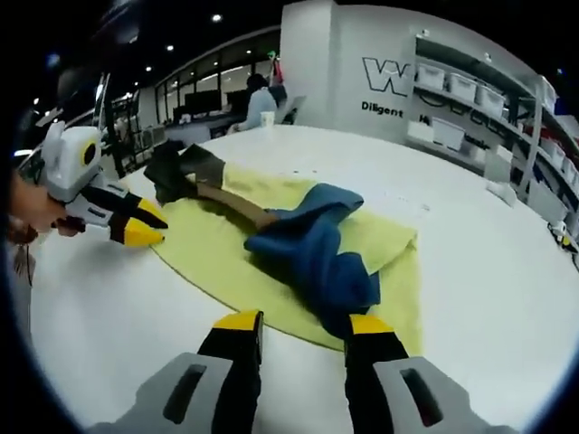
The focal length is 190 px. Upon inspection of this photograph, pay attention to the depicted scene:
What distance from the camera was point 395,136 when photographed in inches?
76.96

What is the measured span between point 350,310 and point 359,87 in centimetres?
255.8

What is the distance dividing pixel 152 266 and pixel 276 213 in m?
0.14

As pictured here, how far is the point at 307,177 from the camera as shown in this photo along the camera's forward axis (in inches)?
12.27

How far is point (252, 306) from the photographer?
124 mm

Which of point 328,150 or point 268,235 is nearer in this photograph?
point 268,235

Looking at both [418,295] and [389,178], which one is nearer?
[418,295]

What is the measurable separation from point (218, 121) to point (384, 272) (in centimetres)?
221.1

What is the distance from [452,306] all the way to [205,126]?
224.7cm

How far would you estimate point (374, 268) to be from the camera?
5.57 inches

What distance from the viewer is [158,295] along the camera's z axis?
0.399 ft

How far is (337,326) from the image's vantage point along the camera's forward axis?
0.364 ft

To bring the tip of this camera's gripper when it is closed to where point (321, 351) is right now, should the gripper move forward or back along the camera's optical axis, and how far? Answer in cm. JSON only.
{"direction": "back", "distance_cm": 2.5}

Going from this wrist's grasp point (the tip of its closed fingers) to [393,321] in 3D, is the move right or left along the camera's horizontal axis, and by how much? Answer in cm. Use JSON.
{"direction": "right", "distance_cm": 5.7}

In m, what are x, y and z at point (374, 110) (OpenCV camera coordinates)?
(0.906, -1.417, 1.920)

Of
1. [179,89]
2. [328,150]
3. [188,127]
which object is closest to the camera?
[328,150]

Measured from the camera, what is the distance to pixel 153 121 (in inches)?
147.66

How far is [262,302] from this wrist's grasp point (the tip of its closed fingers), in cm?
3.8

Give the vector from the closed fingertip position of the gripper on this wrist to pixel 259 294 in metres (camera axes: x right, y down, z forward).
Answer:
(-0.042, -0.005, 0.005)

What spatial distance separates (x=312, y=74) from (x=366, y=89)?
0.68 meters

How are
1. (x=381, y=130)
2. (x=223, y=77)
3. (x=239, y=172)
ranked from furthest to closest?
(x=223, y=77) → (x=381, y=130) → (x=239, y=172)

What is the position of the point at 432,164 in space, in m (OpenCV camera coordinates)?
(0.444, -0.208, 0.506)

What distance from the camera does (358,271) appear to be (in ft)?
0.37

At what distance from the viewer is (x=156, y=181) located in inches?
7.60

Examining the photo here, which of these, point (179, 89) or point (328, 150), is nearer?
point (328, 150)

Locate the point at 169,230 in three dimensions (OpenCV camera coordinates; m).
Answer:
(-0.150, 0.005, 0.183)

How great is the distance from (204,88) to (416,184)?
503.0 centimetres
